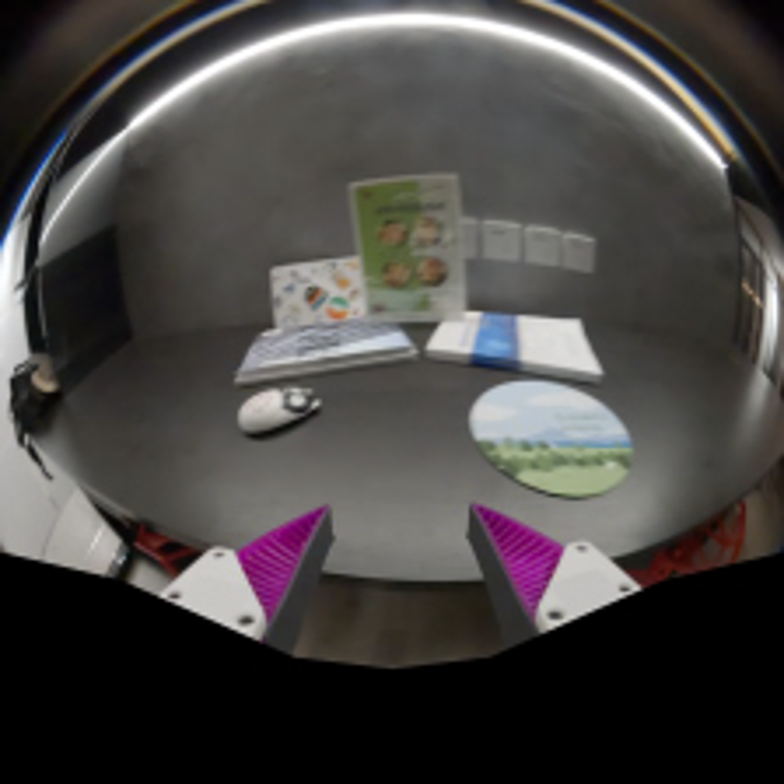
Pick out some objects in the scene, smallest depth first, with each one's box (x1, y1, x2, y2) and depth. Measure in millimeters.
- round landscape mouse pad: [469, 382, 634, 497], 317 mm
- white computer mouse: [238, 388, 322, 434], 349 mm
- white paper stack: [427, 312, 602, 382], 503 mm
- green menu sign: [350, 175, 466, 322], 550 mm
- white wall socket: [564, 234, 595, 273], 579 mm
- white wall socket: [525, 228, 564, 266], 587 mm
- white wall socket: [462, 217, 480, 259], 594 mm
- white wall socket: [483, 220, 522, 262], 595 mm
- white patterned card: [270, 256, 368, 329], 656 mm

